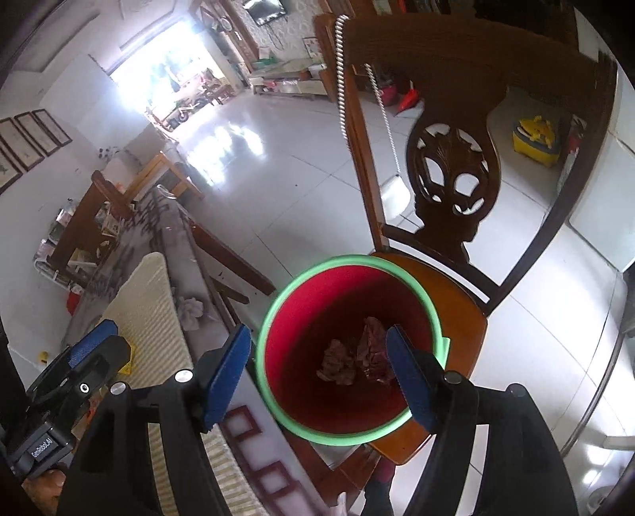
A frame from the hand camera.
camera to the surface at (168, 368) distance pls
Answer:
26.8cm
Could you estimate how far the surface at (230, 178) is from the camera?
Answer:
194.4cm
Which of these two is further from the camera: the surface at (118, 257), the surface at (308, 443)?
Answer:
the surface at (118, 257)
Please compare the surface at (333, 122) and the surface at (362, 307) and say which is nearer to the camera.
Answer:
the surface at (362, 307)
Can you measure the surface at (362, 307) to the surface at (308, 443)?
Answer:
25.5cm
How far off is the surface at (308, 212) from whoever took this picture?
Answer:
136.7cm
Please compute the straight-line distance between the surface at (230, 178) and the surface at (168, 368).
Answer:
199.4cm
